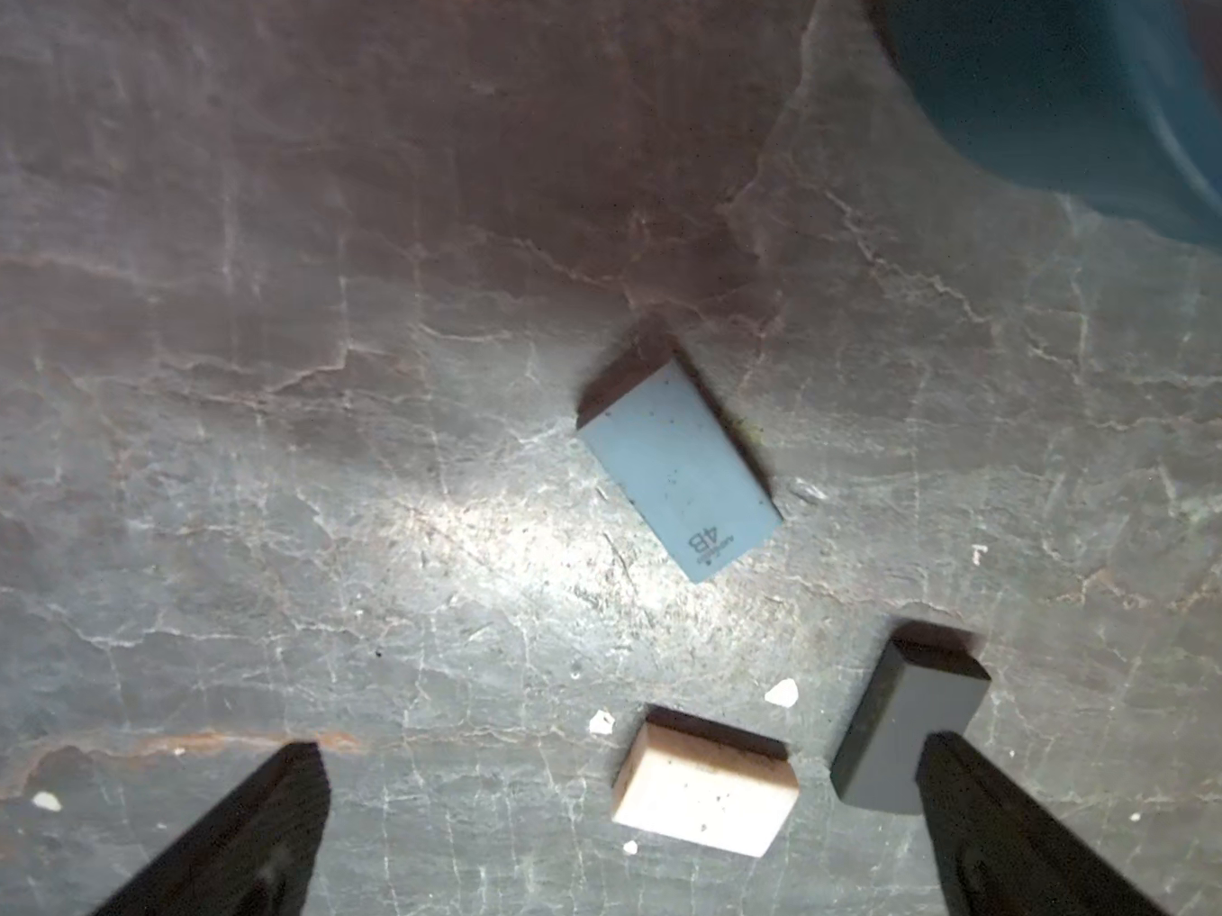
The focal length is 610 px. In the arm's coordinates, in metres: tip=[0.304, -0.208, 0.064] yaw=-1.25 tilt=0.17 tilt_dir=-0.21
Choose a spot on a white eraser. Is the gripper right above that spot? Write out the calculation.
White eraser: at (701, 790)
Spot straight below the gripper: (602, 573)
Error right in the image ≈ 0.024 m
Error up in the image ≈ -0.055 m
Image right, in the arm's axes = (cos(yaw), sin(yaw)) = (cos(-1.25), sin(-1.25)) = (0.315, -0.949)
Image up, in the arm's axes = (-sin(yaw), cos(yaw)) = (0.949, 0.315)
Move = error right * image right + error up * image up = 0.024 * (0.315, -0.949) + (-0.055) * (0.949, 0.315) = (-0.045, -0.040) m
New position = tip + move = (0.304, -0.208) + (-0.045, -0.040) = (0.259, -0.248) m
Length of the move = sqrt((-0.045)^2 + (-0.040)^2) = 0.060 m
Lined up (within 0.02 m)? 0.060 >= 0.02, so no
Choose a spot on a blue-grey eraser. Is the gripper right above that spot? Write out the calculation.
Blue-grey eraser: at (679, 466)
Spot straight below the gripper: (602, 573)
Error right in the image ≈ 0.016 m
Error up in the image ≈ 0.029 m
Image right, in the arm's axes = (cos(yaw), sin(yaw)) = (cos(-1.25), sin(-1.25)) = (0.315, -0.949)
Image up, in the arm's axes = (-sin(yaw), cos(yaw)) = (0.949, 0.315)
Move = error right * image right + error up * image up = 0.016 * (0.315, -0.949) + 0.029 * (0.949, 0.315) = (0.033, -0.006) m
New position = tip + move = (0.304, -0.208) + (0.033, -0.006) = (0.337, -0.214) m
Length of the move = sqrt(0.033^2 + (-0.006)^2) = 0.034 m
Lined up (within 0.02 m)? 0.034 >= 0.02, so no
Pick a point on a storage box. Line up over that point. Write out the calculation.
Storage box: at (1075, 74)
Spot straight below the gripper: (602, 573)
Error right in the image ≈ 0.049 m
Error up in the image ≈ 0.090 m
Image right, in the arm's axes = (cos(yaw), sin(yaw)) = (cos(-1.25), sin(-1.25)) = (0.315, -0.949)
Image up, in the arm's axes = (-sin(yaw), cos(yaw)) = (0.949, 0.315)
Move = error right * image right + error up * image up = 0.049 * (0.315, -0.949) + 0.090 * (0.949, 0.315) = (0.101, -0.018) m
New position = tip + move = (0.304, -0.208) + (0.101, -0.018) = (0.405, -0.226) m
Length of the move = sqrt(0.101^2 + (-0.018)^2) = 0.103 m
Lined up to begin with (within 0.02 m)? 0.103 >= 0.02, so no
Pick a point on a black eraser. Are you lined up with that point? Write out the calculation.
Black eraser: at (900, 731)
Spot straight below the gripper: (602, 573)
Error right in the image ≈ 0.075 m
Error up in the image ≈ -0.042 m
Image right, in the arm's axes = (cos(yaw), sin(yaw)) = (cos(-1.25), sin(-1.25)) = (0.315, -0.949)
Image up, in the arm's axes = (-sin(yaw), cos(yaw)) = (0.949, 0.315)
Move = error right * image right + error up * image up = 0.075 * (0.315, -0.949) + (-0.042) * (0.949, 0.315) = (-0.016, -0.084) m
New position = tip + move = (0.304, -0.208) + (-0.016, -0.084) = (0.288, -0.292) m
Length of the move = sqrt((-0.016)^2 + (-0.084)^2) = 0.086 m
Lined up (within 0.02 m)? 0.086 >= 0.02, so no
